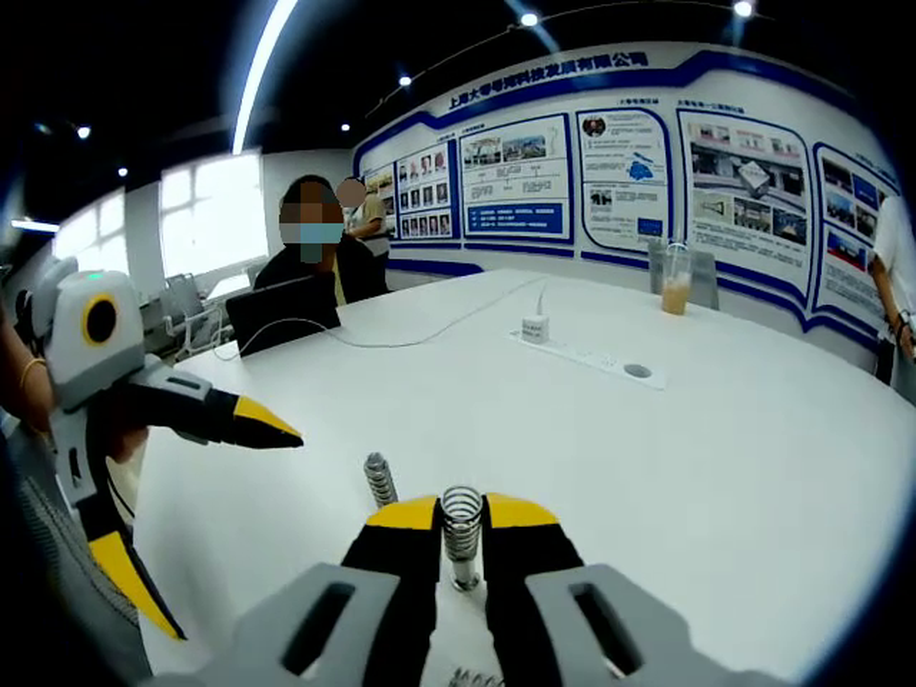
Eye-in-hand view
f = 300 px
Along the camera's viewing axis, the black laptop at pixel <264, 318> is 49 centimetres out.
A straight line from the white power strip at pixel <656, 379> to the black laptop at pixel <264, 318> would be 67 centimetres long.
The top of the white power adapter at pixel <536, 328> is 4 centimetres above the tabletop.
